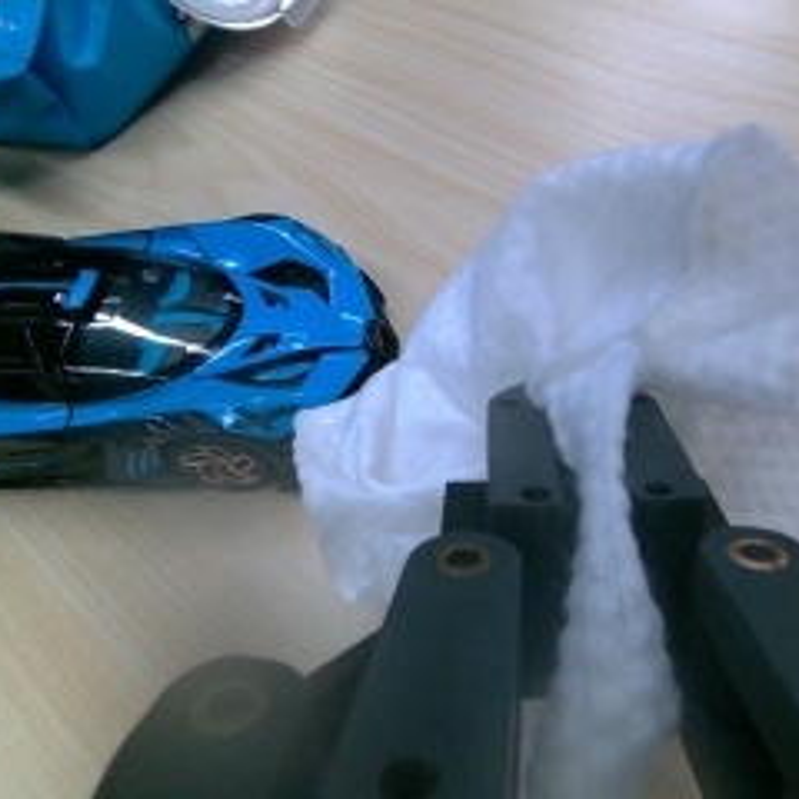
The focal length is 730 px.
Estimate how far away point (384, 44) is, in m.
0.274
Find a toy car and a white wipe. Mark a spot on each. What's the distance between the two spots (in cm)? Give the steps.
Toy car: at (18, 357), depth: about 15.3 cm
White wipe: at (650, 281), depth: about 9.4 cm
Gap in the image plane: about 12.2 cm
Depth gap = 15.3 - 9.4 = 5.9 cm
Total distance = sqrt(gap in the image plane^2 + depth gap^2) = sqrt(12.2^2 + 5.9^2) = 13.6 cm
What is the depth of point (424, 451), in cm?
9.7
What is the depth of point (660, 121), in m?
0.229
